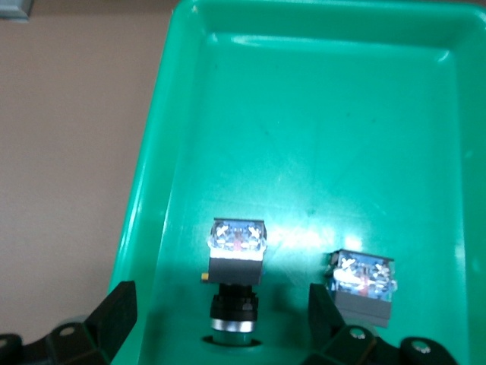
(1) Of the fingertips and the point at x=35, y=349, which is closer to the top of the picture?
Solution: the fingertips
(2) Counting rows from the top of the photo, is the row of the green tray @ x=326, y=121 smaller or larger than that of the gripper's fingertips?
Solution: smaller
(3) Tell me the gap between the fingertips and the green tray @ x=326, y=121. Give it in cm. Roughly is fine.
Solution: about 15 centimeters
